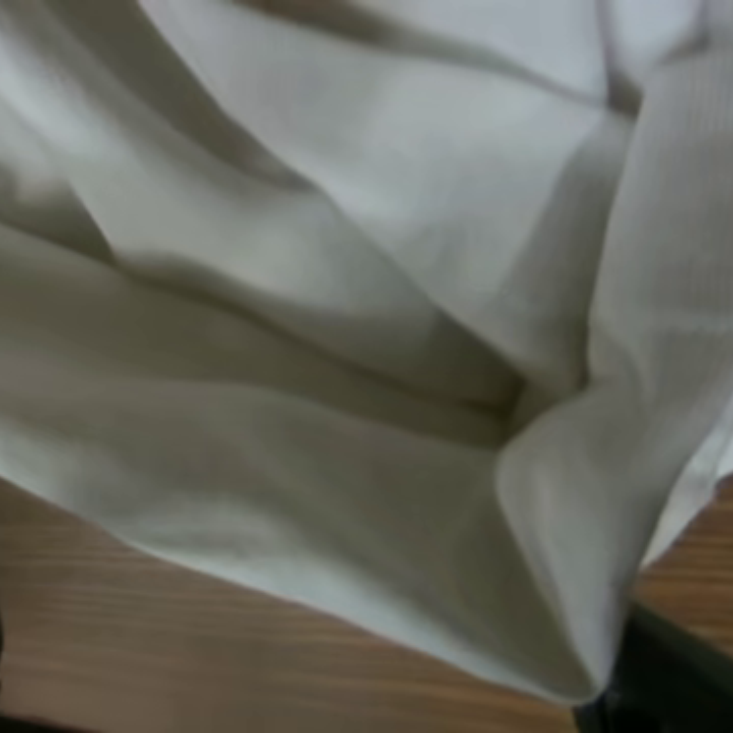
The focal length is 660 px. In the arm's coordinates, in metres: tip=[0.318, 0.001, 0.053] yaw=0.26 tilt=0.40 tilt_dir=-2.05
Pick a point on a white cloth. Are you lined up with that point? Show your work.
White cloth: pixel (363, 284)
Where the gripper would land: (359, 386)
Offset right in the image ≈ -0.002 m
Offset up in the image ≈ 0.019 m
Image right, in the arm's axes = (cos(yaw), sin(yaw)) = (cos(0.26), sin(0.26)) = (0.966, 0.257)
Image up, in the arm's axes = (-sin(yaw), cos(yaw)) = (-0.257, 0.966)
Move = offset right × image right + offset up × image up = -0.002 × (0.966, 0.257) + 0.019 × (-0.257, 0.966) = (-0.007, 0.018) m
Target = tip + move = (0.318, 0.001) + (-0.007, 0.018) = (0.311, 0.019) m
Length of the move = √((-0.007)² + 0.018²) = 0.019 m
Lined up (within 0.02 m)? 0.019 < 0.02, so yes
